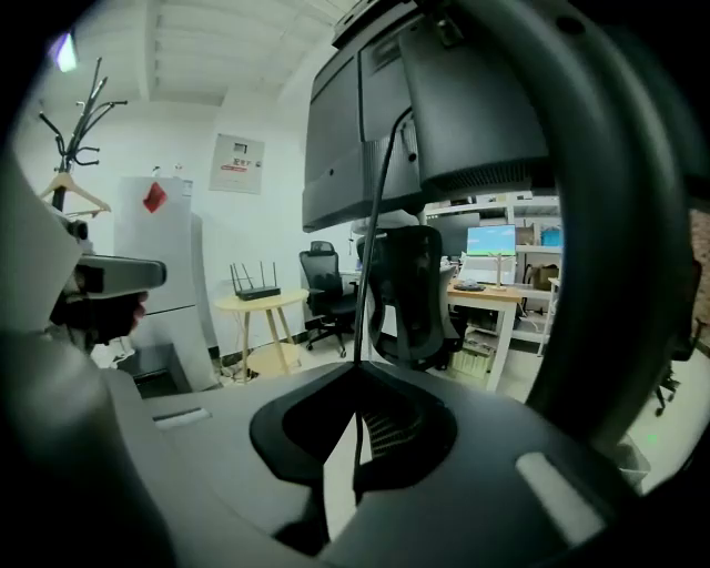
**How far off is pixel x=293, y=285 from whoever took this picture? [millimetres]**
1721 mm.

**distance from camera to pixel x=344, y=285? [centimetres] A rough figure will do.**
209 cm.

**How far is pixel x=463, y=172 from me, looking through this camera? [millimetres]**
123 mm.

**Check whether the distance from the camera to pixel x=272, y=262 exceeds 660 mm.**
Yep.

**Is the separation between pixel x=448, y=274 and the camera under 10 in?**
Nope.

